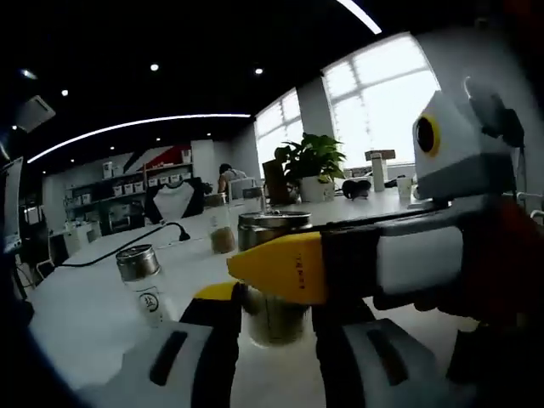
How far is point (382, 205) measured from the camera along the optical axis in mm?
570

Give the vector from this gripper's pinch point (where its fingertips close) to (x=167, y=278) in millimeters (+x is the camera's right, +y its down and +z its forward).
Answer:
(-186, 76, 117)

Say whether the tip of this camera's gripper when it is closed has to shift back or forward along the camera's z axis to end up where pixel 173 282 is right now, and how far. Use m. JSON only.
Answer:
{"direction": "forward", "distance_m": 0.102}

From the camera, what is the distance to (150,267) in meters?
0.121

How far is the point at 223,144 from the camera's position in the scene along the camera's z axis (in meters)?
5.211

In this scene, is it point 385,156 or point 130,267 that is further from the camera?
point 385,156

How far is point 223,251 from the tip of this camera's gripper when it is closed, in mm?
254

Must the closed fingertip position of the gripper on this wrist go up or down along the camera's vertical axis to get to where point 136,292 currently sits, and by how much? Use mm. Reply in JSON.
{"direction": "down", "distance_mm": 29}

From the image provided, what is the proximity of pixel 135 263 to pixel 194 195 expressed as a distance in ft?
3.542

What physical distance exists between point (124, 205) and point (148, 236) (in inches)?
179.32

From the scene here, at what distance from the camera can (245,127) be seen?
15.064 feet

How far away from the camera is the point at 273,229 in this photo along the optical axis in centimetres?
8.8

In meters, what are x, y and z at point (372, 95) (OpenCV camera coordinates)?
(1.258, -1.436, 1.815)

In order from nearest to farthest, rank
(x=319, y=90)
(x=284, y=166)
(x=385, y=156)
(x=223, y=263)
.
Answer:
1. (x=223, y=263)
2. (x=284, y=166)
3. (x=385, y=156)
4. (x=319, y=90)

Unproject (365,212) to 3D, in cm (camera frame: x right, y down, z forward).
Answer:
(27.4, 2.7, 51.6)

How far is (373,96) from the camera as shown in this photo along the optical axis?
180.6 centimetres

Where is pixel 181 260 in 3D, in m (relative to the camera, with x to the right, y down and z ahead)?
(-0.201, 0.118, 0.319)

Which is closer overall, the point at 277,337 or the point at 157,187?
the point at 277,337

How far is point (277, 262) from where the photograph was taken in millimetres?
62

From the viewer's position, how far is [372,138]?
2.009m

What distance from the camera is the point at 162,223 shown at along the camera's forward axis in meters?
0.435

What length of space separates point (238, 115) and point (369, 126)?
282.9 cm

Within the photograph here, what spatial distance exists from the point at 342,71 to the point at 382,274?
9.833 feet

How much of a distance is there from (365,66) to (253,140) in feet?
10.580

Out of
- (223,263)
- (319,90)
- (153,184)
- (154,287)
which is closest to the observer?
(154,287)

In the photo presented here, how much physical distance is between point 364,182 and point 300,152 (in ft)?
1.197

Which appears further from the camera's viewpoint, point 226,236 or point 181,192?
point 181,192
